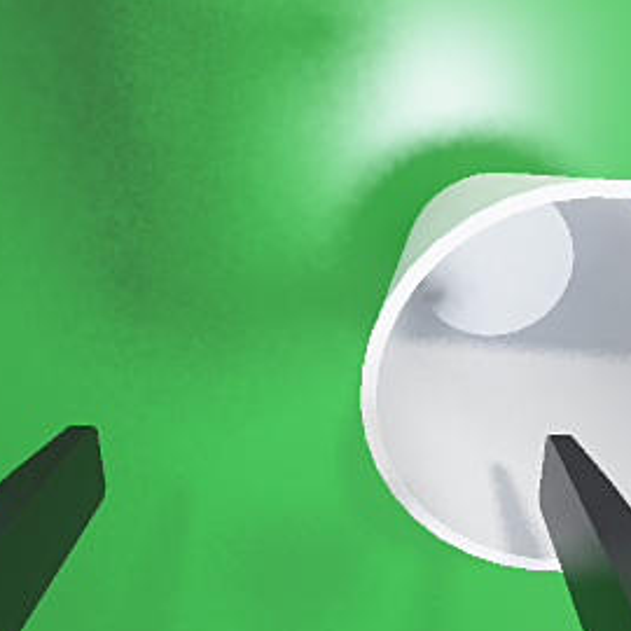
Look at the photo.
(1) Give the depth of the surface at (344, 143) relative to the camera.
Solution: Somewhere near 19.4cm.
(2) How far is the cup at (576, 356) to the surface at (265, 265)?
Solution: 10.9cm
(3) I want to know how far the surface at (265, 265) is from the camera.
Solution: Roughly 21.4cm from the viewpoint.
(4) Looking at this photo, what's the depth of the cup at (576, 356)?
Solution: Its depth is about 18.1cm.
(5) For the surface at (475, 585) and the surface at (625, 36), how much farther from the camera is the first?
Solution: Looks like 8.7cm.
(6) the camera and the surface at (139, 293) less than 10cm apart? (Y/N)
Solution: N.
(7) How far from the camera would you say the surface at (227, 379) is?
Solution: 23.2cm or so.
